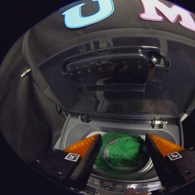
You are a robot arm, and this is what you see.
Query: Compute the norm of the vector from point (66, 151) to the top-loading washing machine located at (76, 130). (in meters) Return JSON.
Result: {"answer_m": 0.208}
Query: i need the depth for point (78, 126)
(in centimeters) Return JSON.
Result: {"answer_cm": 28.8}
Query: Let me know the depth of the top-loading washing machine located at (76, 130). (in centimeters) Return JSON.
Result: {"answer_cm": 28.8}
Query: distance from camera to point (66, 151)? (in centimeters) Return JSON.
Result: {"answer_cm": 8.9}
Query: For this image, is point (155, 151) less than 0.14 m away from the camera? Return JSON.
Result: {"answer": true}
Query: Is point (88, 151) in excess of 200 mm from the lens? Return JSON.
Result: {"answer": false}
